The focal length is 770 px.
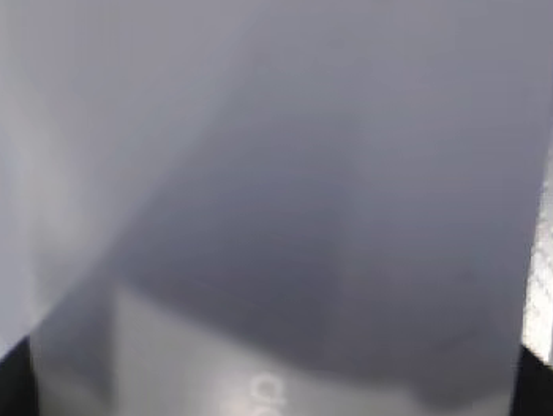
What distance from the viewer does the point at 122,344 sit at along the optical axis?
0.318 ft

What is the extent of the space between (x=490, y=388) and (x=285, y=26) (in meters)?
0.052

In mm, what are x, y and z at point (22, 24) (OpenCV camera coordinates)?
(-28, -20, 87)

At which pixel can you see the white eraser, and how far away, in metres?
[270,182], 0.089 metres

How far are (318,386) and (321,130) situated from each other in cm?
3.3

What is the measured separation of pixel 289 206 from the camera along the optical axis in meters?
0.090

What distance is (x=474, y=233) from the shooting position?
3.54 inches

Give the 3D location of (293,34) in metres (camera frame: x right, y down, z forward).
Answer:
(0.002, -0.019, 0.084)

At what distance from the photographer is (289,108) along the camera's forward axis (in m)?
0.087

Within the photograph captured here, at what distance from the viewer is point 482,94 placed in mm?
85

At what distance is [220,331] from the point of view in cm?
9.5

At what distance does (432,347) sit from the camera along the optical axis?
95 millimetres

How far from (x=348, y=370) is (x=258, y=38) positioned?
0.137 ft

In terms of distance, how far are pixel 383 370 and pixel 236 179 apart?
0.100 feet

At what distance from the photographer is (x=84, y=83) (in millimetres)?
88
